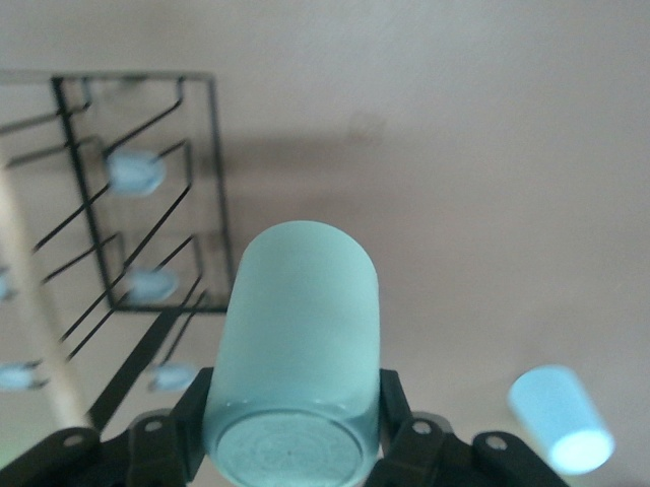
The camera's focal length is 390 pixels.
> Compare point [454, 178] with the pale mint green cup @ [297, 355]: which one is closer to the camera?
[A] point [454, 178] [B] the pale mint green cup @ [297, 355]
B
> How far is point [548, 142] from where the picture was taken?
[A] 343 mm [B] 177 mm
A
> I'd like the distance from the camera to point [481, 228].
[A] 1310 mm [B] 702 mm [C] 376 mm [D] 2444 mm
C
> What is the distance between the camera and point [200, 192]?
[A] 731 mm [B] 364 mm
B
> Tell me how far it is between the pale mint green cup @ [297, 355] and point [481, 228].
[A] 557 mm [B] 1039 mm [C] 298 mm
C
